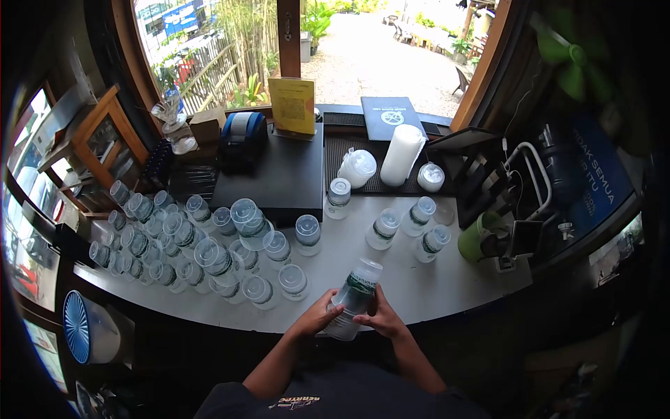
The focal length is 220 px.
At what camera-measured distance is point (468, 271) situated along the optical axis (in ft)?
1.92

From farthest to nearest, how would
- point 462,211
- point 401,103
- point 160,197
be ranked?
point 401,103
point 462,211
point 160,197

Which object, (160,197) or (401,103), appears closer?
(160,197)

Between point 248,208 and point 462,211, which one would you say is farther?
point 462,211

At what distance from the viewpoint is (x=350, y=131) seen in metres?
0.85

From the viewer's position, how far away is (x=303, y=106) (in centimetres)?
62.4

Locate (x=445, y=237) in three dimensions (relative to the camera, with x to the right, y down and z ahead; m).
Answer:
(0.307, 0.092, 0.525)

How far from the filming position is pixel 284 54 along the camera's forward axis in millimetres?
604

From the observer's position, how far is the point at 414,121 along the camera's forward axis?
2.658 feet

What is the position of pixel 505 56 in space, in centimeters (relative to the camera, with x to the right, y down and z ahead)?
(63.8, -54.2, 44.8)

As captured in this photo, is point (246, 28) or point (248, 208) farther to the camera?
point (246, 28)

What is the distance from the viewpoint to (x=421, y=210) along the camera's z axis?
57.0cm

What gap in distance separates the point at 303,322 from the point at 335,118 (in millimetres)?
763

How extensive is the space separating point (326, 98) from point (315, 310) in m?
3.16

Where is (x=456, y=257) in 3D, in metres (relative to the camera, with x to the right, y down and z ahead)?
(0.406, 0.175, 0.605)

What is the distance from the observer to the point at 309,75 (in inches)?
127.96

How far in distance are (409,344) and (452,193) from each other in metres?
0.59

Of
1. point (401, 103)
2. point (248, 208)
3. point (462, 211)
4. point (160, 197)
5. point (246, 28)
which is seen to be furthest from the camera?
point (246, 28)

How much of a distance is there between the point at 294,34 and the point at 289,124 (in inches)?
12.72

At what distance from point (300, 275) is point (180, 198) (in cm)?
55.9

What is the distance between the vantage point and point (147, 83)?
21.85 inches

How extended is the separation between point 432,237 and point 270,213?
47.3cm

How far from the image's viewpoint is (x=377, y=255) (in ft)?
2.01
